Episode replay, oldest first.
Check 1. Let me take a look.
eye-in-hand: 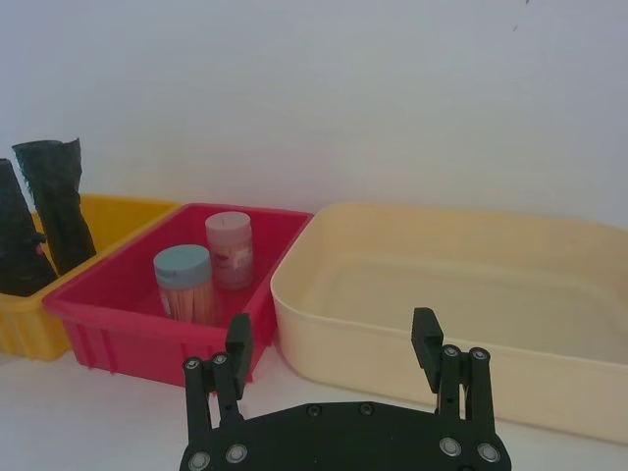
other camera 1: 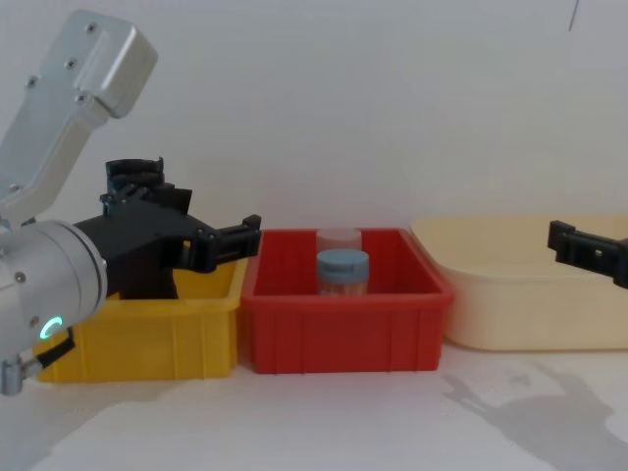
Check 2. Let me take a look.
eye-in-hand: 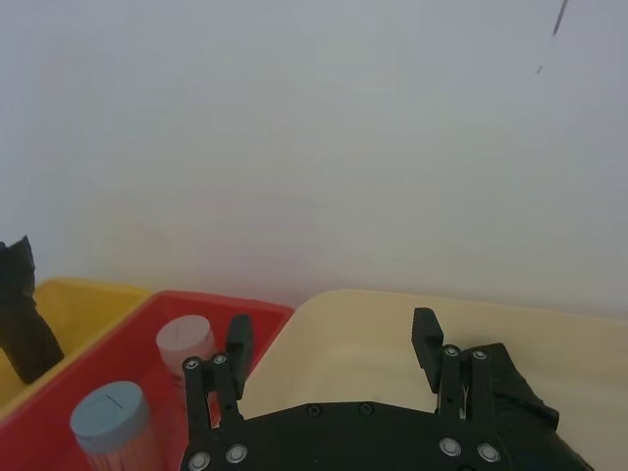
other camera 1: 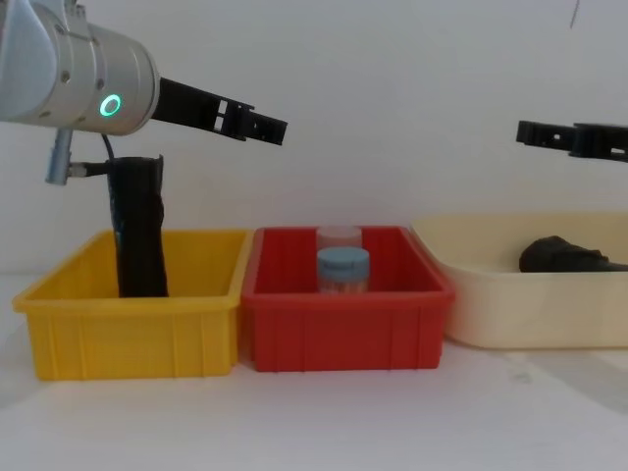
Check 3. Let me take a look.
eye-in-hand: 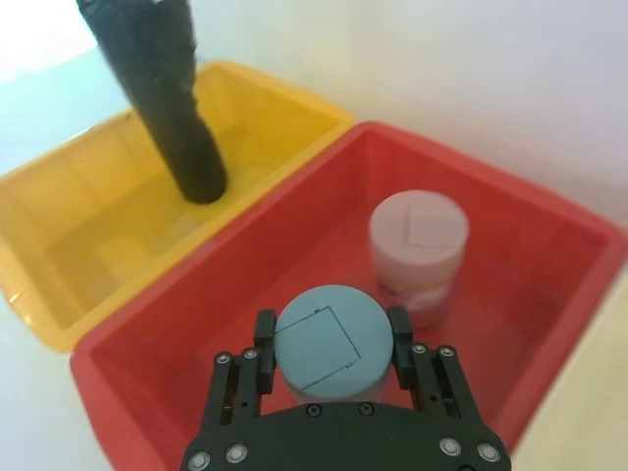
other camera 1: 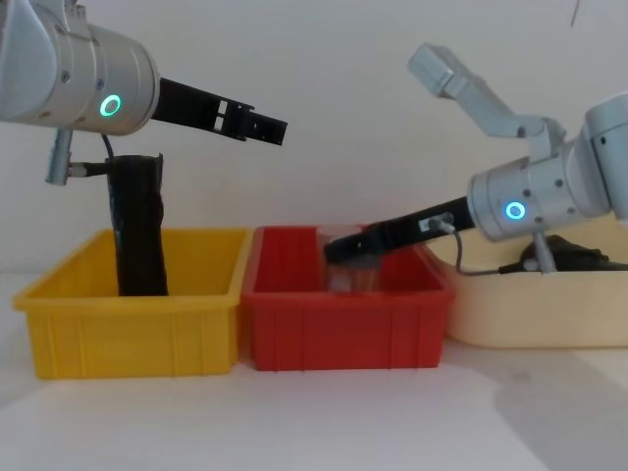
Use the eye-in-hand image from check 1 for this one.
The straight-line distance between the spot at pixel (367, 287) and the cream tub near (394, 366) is 7 in.
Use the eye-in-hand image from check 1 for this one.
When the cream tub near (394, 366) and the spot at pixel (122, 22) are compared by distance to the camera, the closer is the cream tub near (394, 366).
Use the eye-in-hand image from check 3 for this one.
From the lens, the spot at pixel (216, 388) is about 5 in away.
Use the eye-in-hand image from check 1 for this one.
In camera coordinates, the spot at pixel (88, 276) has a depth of 14 in.
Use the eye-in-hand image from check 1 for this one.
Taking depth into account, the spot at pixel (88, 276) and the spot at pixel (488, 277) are 16 in apart.
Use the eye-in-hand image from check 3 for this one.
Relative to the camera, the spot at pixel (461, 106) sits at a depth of 12 in.
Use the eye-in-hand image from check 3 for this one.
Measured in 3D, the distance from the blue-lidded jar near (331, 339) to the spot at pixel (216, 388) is 2 in.
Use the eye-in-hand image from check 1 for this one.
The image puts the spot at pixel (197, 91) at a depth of 21 in.
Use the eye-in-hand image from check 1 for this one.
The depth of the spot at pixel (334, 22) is 17 in.
